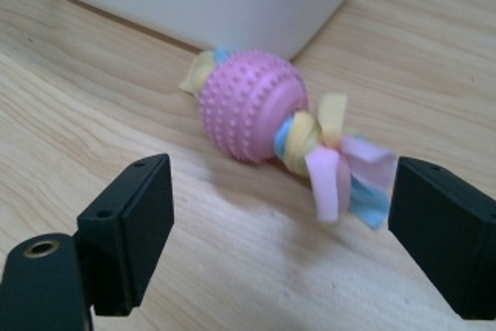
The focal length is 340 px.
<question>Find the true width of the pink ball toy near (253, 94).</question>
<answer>I'd say 4.2 centimetres.</answer>
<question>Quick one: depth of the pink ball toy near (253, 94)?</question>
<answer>Roughly 15.1 centimetres.</answer>
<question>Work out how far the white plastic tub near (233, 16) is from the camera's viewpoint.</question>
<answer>20.0 centimetres, roughly.</answer>
